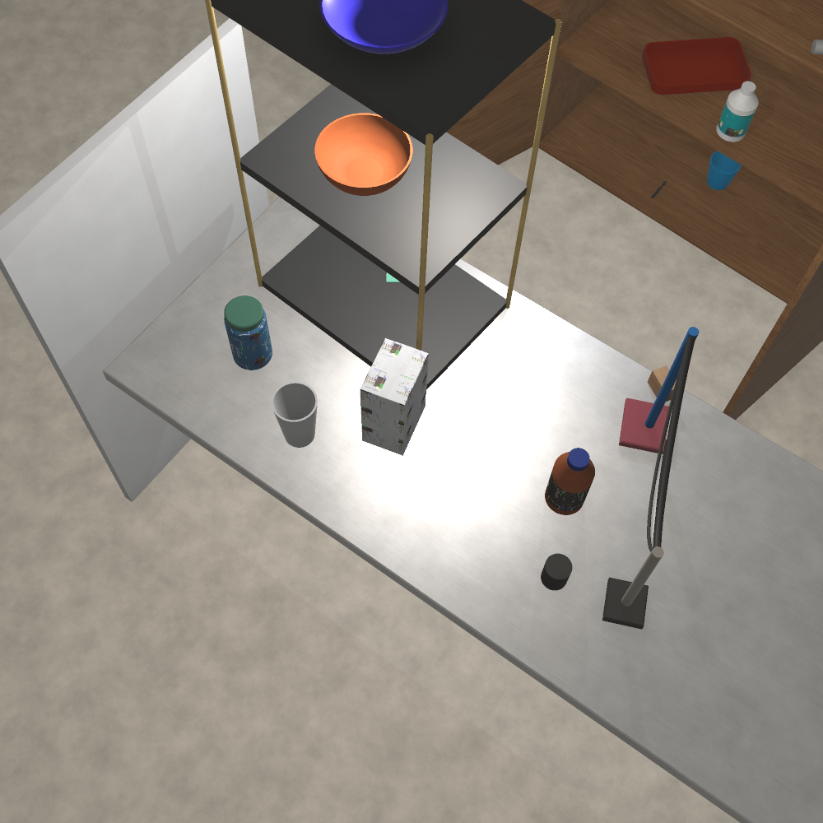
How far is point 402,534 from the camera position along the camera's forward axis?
1539 millimetres

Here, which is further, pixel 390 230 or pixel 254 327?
pixel 254 327

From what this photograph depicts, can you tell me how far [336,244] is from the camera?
176.6 cm

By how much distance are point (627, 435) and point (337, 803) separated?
36.80 inches

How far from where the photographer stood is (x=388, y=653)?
213.3cm

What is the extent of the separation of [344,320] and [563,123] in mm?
1387

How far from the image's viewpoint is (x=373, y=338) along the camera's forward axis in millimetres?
1678

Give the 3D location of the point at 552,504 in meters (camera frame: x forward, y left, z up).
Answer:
(1.546, -0.208, -0.136)

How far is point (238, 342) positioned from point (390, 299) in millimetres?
272

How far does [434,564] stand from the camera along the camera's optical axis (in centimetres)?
151.7

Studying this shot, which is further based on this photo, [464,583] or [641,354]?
[641,354]

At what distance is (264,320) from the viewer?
1.582 m

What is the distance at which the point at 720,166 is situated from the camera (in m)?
2.721

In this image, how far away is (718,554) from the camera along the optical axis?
1.534m

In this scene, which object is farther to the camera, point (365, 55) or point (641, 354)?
point (641, 354)

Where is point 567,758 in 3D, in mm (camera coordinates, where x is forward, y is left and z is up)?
(2042, -304, -675)

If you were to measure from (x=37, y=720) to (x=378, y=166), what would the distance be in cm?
131.0
